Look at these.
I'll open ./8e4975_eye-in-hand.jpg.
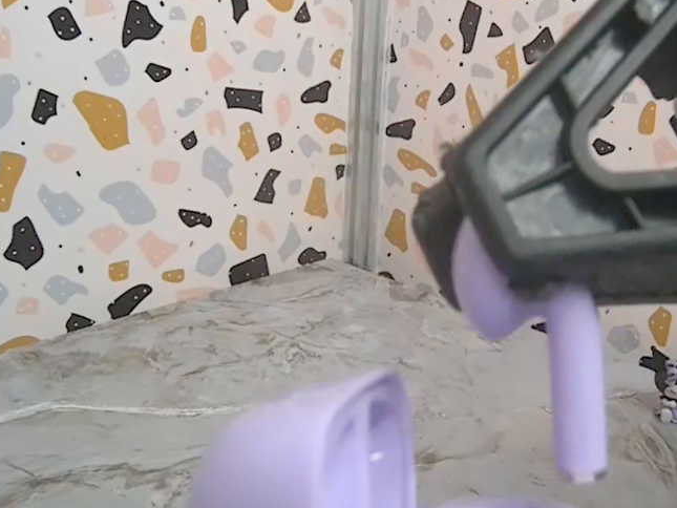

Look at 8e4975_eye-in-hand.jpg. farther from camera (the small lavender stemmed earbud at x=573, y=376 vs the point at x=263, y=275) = The point at x=263, y=275.
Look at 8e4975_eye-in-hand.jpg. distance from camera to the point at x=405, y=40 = 92 cm.
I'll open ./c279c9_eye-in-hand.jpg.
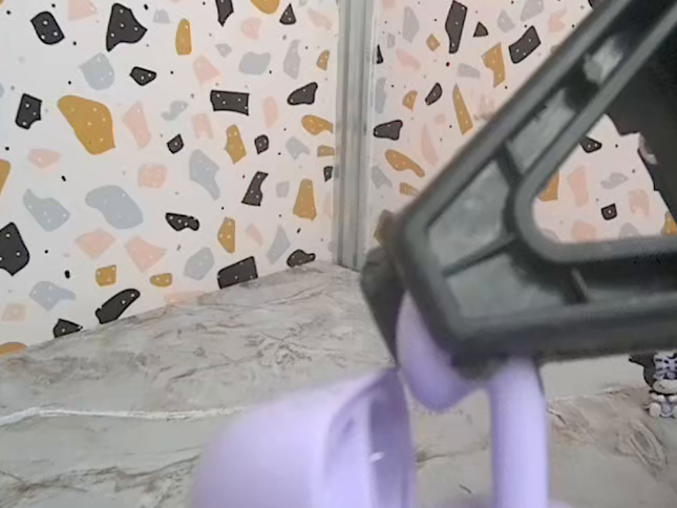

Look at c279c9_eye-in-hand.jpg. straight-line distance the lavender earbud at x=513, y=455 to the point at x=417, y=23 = 87 cm.
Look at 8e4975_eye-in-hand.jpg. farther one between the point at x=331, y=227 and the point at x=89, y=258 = The point at x=331, y=227.
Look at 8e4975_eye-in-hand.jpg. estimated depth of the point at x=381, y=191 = 99 cm.
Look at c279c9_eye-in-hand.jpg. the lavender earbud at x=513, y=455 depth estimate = 8 cm.
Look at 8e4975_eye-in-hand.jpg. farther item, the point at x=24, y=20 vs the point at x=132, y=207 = The point at x=132, y=207.
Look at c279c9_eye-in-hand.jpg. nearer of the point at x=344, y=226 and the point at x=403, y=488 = The point at x=403, y=488.
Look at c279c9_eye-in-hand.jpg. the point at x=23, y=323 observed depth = 74 cm.
